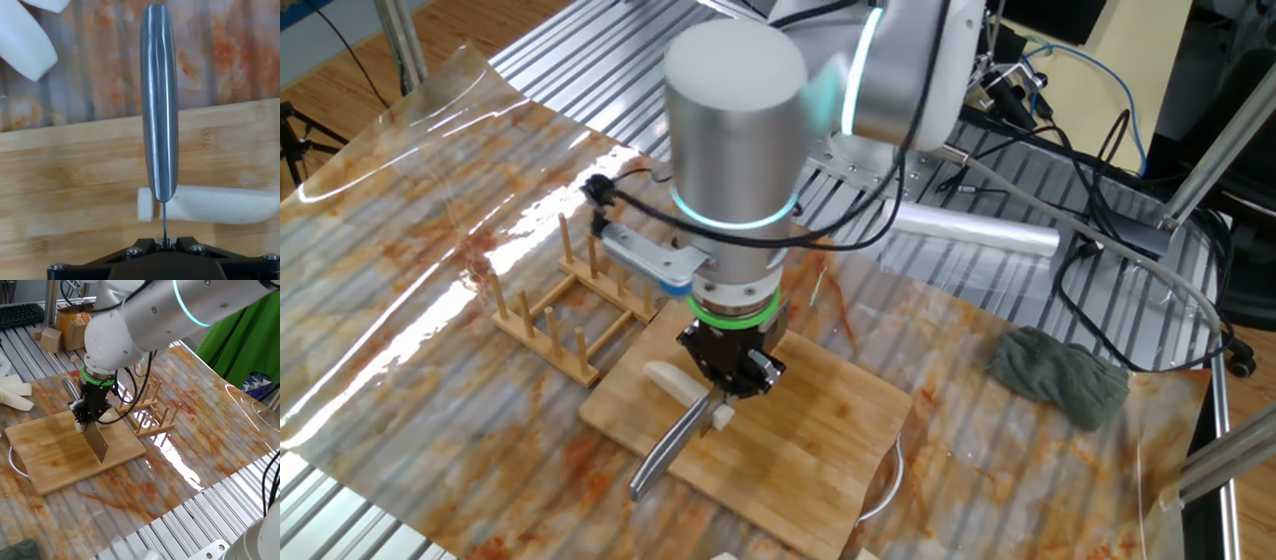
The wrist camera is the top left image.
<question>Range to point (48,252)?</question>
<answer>13.7 inches</answer>
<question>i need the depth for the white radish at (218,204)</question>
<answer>12.3 inches</answer>
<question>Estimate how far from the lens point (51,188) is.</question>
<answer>13.7 inches</answer>
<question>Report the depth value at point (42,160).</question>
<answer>13.7 inches</answer>
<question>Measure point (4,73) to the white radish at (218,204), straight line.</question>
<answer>9.4 inches</answer>
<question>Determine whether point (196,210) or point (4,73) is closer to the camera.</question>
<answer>point (196,210)</answer>
